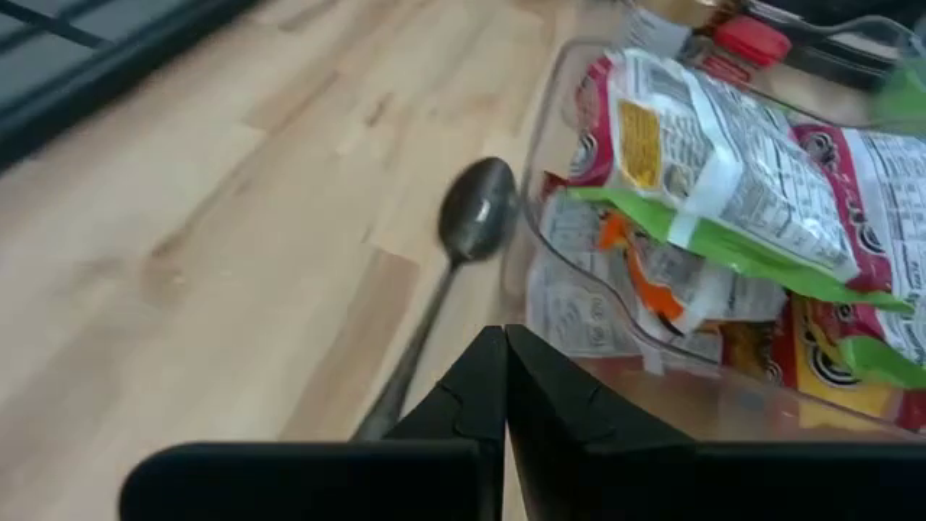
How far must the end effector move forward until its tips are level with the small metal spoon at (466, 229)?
6.8 in ahead.
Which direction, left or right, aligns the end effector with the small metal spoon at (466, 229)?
The small metal spoon at (466, 229)? left.
